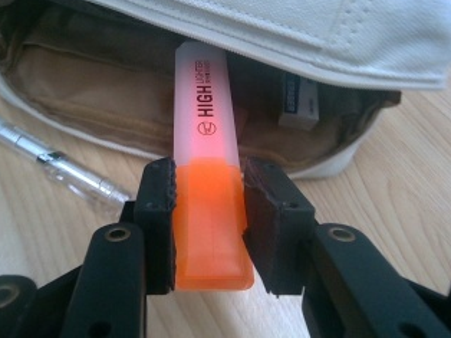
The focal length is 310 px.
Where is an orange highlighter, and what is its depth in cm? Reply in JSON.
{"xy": [208, 217], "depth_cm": 8.4}
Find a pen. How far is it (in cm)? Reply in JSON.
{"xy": [89, 186], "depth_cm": 16.0}
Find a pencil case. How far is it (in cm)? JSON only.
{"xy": [82, 46], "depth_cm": 19.9}
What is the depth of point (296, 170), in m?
0.162
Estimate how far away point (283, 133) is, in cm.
16.8
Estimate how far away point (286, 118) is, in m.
0.164
